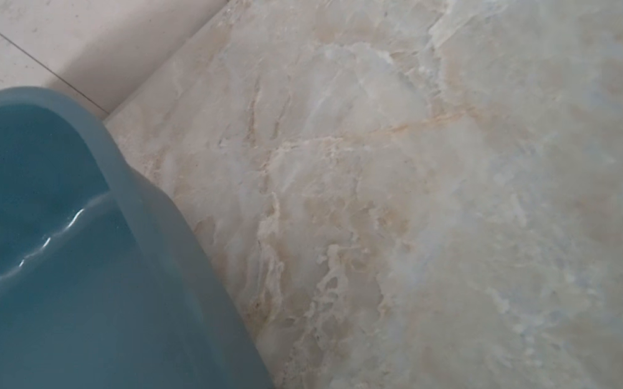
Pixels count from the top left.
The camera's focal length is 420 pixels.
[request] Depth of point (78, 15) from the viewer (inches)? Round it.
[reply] About 7 inches.
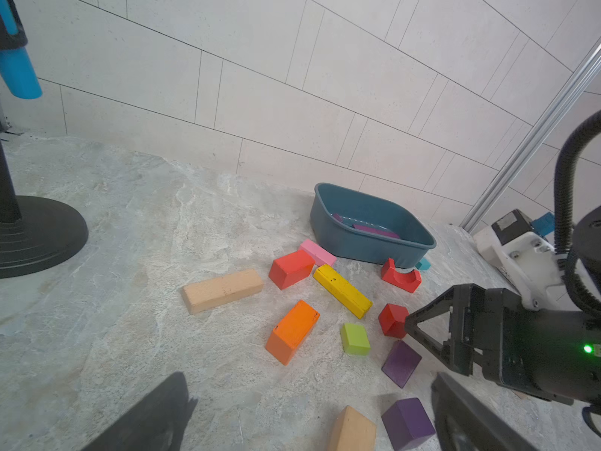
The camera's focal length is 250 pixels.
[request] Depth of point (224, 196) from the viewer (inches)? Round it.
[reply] About 20 inches.
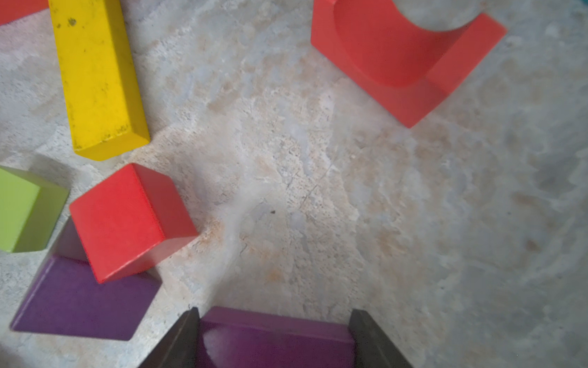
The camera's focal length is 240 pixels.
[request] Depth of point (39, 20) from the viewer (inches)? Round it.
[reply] About 5 inches.
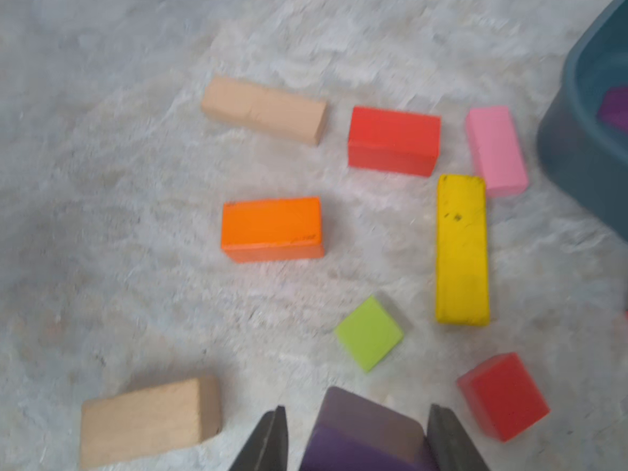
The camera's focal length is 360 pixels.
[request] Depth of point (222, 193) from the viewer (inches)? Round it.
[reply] About 10 inches.
